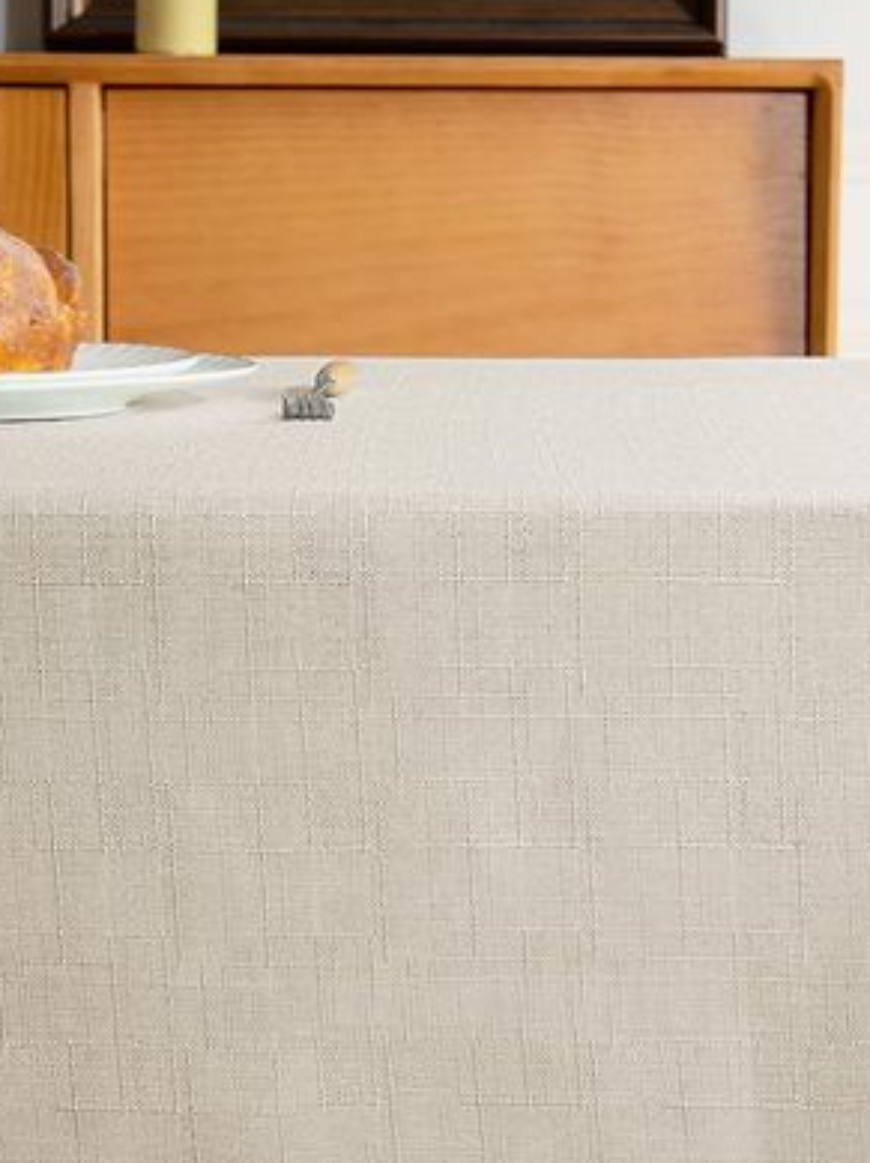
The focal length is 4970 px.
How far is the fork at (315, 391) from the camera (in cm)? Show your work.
Edges: (280, 419), (350, 369)
Actual size ≈ 4.1 cm
Size in the image = sqrt((350 - 280)^2 + (419 - 369)^2) = 86 px
Depth = focal length * actual size / size in the image = 4970 * 4.1 / 86 = 236.9 cm
